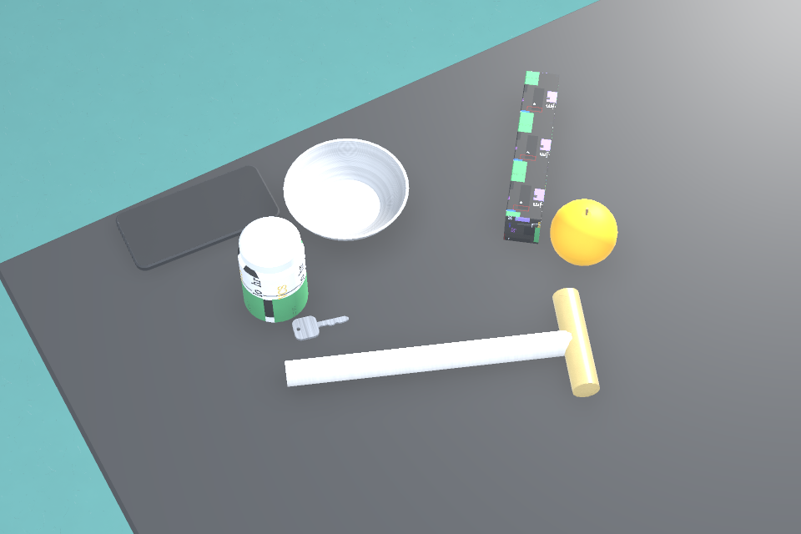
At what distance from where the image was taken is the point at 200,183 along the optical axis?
1779 mm

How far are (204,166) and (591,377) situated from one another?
1415mm

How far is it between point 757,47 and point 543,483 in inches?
23.67

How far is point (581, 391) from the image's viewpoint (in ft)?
5.358

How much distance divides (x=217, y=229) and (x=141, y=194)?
116.4 cm

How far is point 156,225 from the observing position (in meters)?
1.748

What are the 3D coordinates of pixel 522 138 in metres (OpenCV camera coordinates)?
(0.127, -0.133, 1.767)

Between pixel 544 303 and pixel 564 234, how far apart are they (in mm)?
73

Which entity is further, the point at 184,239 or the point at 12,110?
the point at 12,110

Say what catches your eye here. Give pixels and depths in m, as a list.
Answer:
- key [313,326]: 1.685 m
- box [531,158]: 1.753 m

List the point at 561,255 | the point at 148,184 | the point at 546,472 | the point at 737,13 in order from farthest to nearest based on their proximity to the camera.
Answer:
the point at 148,184 > the point at 737,13 > the point at 561,255 > the point at 546,472

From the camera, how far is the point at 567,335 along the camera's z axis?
165.2 cm

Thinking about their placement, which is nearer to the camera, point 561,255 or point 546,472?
point 546,472

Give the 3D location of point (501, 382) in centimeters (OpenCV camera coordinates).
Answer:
(9.8, 11.3, 165.2)

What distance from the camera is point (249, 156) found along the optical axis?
1.809 metres

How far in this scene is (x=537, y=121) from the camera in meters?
1.780

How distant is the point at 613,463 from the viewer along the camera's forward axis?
160.2cm

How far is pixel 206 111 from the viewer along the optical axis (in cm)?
298.0
